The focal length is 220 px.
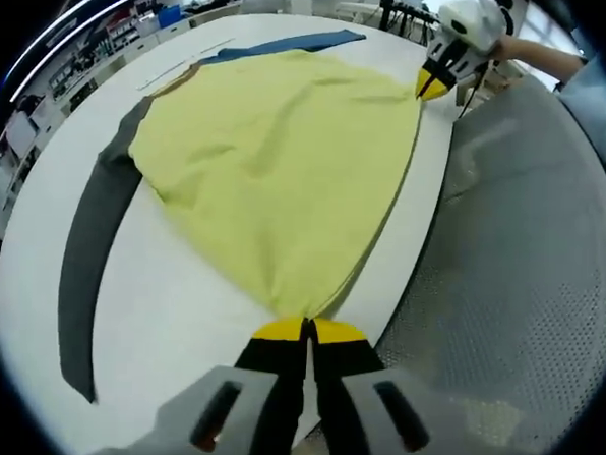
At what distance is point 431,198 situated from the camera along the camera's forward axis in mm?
178

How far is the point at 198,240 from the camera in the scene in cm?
16.1

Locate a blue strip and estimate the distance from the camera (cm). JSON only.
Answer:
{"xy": [287, 44], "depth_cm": 32.2}

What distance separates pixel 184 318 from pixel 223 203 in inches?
3.94

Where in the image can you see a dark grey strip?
(88, 253)

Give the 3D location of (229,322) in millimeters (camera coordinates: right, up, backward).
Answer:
(-54, -69, -139)

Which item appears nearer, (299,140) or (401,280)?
(401,280)

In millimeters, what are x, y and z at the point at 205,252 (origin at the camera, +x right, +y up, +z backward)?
(-77, -20, -158)

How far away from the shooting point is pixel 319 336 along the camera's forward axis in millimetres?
92

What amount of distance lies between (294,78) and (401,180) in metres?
0.206

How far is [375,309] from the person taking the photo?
0.464ft

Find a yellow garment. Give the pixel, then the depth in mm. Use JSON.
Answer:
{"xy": [277, 162], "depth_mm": 189}

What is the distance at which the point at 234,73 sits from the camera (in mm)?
257

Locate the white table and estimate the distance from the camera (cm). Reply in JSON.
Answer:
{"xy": [176, 325], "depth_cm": 13.7}

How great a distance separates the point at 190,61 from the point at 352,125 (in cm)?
42.5

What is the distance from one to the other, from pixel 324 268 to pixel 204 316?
3.87 inches

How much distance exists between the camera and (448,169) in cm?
19.5

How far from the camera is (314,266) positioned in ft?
0.498

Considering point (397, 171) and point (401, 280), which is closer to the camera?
point (401, 280)

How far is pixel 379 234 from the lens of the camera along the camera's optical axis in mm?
165

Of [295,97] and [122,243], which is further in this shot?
[295,97]
